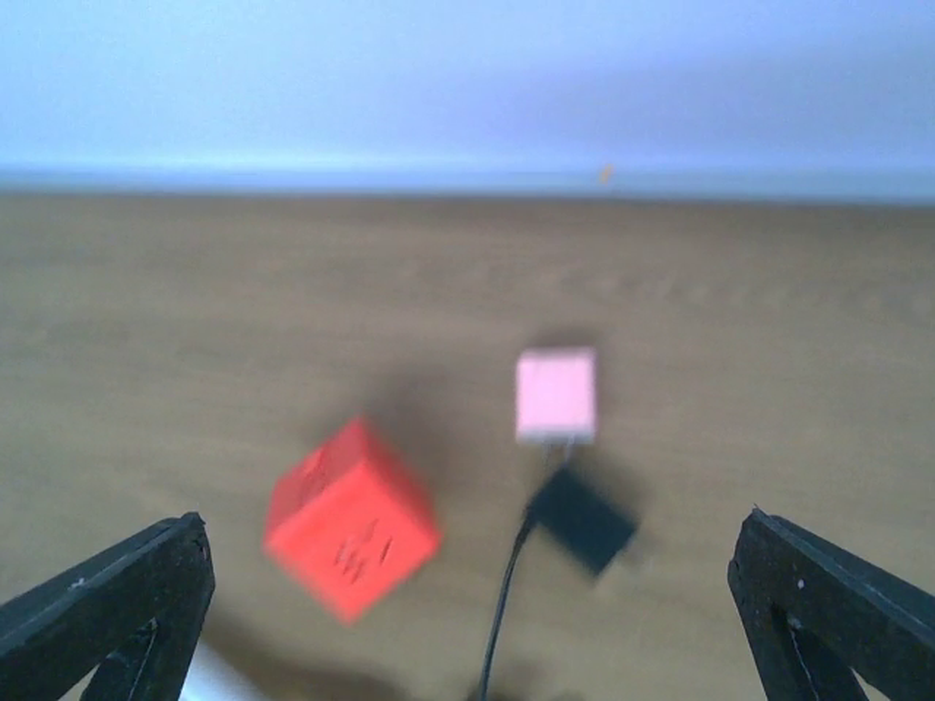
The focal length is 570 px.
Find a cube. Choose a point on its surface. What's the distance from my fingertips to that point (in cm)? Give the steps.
Where the fingertips would meet: pixel (472, 549), depth ≈ 9.6 cm
Cube: pixel (352, 529), depth ≈ 25.5 cm
Ahead = object depth - fingertip depth = 25.5 - 9.6 = 15.9 cm
Right of the fingertips ≈ -5.3 cm
Down from the fingertips ≈ 4.6 cm
Total distance = sqrt(ahead^2 + right^2 + down^2) = sqrt(15.9^2 + (-5.3)^2 + 4.6^2) = 17.4 cm
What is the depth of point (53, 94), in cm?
39.5
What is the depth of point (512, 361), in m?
0.340
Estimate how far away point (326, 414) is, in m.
0.355
